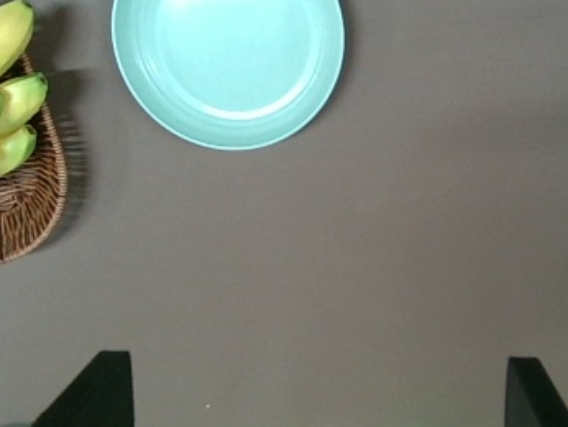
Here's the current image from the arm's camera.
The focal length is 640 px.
Question: need to line up on the plate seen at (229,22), how much each way
(Unit: centimeters) Roughly is fine.
Answer: 10 cm left / 14 cm up

Question: What is the forward (approach-axis) distance from the jaw tips to the plate? (Unit: centimeters) Roughly is fine.
Answer: 41 cm

